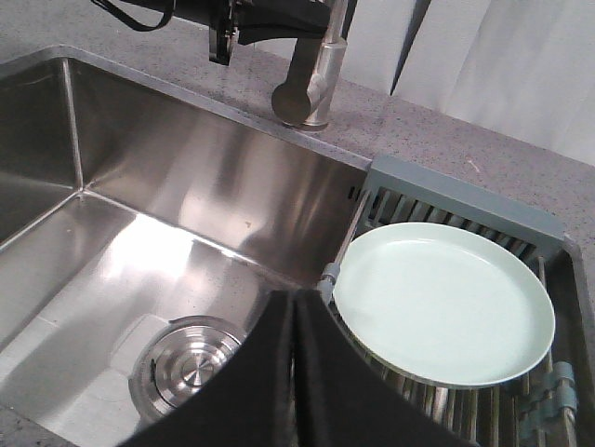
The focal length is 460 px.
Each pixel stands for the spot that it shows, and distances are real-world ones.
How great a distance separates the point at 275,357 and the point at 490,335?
0.340 meters

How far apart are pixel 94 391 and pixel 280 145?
0.993ft

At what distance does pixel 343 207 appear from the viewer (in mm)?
507

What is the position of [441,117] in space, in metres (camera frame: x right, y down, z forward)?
(0.181, -0.117, 0.585)

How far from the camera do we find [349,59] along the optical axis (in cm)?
60.5

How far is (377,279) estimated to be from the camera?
16.63 inches

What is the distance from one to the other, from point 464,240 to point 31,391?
432 millimetres

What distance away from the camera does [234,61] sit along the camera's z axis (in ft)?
1.945

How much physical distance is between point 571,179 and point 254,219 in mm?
369

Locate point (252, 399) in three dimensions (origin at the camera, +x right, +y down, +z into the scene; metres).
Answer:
(-0.007, 0.028, 0.069)

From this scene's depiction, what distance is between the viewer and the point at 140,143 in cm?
56.4

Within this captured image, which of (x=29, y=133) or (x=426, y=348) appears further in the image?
(x=29, y=133)

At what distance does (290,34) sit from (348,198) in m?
0.186

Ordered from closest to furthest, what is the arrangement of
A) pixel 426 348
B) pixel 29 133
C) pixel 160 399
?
pixel 426 348 → pixel 160 399 → pixel 29 133

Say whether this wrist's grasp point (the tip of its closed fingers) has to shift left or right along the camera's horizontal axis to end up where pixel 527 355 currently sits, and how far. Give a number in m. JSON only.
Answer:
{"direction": "right", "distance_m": 0.173}

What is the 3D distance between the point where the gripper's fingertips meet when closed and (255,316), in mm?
430

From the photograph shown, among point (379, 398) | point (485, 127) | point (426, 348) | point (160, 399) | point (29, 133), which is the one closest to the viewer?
point (379, 398)

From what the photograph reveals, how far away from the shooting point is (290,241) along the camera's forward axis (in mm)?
560

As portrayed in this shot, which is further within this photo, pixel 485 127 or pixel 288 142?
pixel 485 127

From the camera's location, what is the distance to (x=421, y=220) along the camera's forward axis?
1.556ft

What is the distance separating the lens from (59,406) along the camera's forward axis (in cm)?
42.5

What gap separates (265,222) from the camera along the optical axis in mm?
558

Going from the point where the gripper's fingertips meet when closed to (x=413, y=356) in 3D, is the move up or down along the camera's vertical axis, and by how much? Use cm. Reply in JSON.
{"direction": "down", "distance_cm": 8.3}

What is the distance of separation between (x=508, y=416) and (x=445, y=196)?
0.638 ft

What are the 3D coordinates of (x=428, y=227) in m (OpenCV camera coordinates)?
(0.129, 0.017, 0.458)

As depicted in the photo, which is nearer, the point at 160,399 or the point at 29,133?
the point at 160,399

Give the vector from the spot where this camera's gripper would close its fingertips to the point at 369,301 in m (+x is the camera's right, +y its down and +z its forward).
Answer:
(0.062, 0.049, 0.280)
